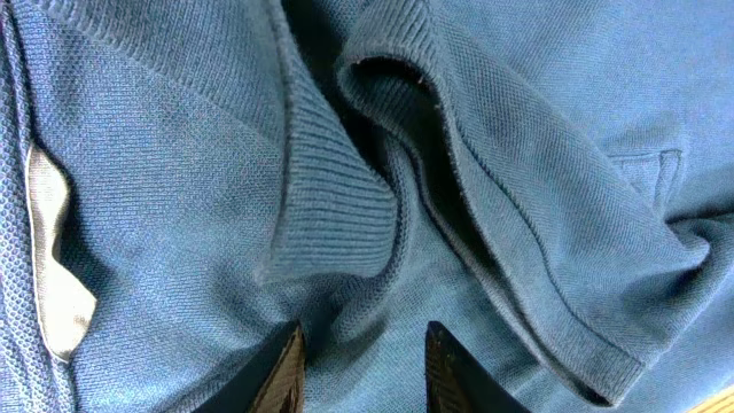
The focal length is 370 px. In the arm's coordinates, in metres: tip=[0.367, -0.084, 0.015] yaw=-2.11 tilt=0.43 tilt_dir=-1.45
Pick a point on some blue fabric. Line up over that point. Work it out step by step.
Blue fabric: pixel (302, 138)
Where the gripper would land: (344, 308)
Gap right in the image ≈ -0.016 m
Gap up in the image ≈ 0.051 m
Image right, in the arm's axes = (cos(yaw), sin(yaw)) = (cos(-2.11), sin(-2.11)) = (-0.513, -0.858)
Image up, in the arm's axes = (-sin(yaw), cos(yaw)) = (0.858, -0.513)
Move = gap right × image right + gap up × image up = -0.016 × (-0.513, -0.858) + 0.051 × (0.858, -0.513) = (0.052, -0.012) m
Goal = tip + move = (0.367, -0.084) + (0.052, -0.012) = (0.419, -0.096) m
Distance to move = √(0.052² + (-0.012)²) = 0.053 m
Lined up before moving (within 0.02 m)? 0.053 ≥ 0.02, so no
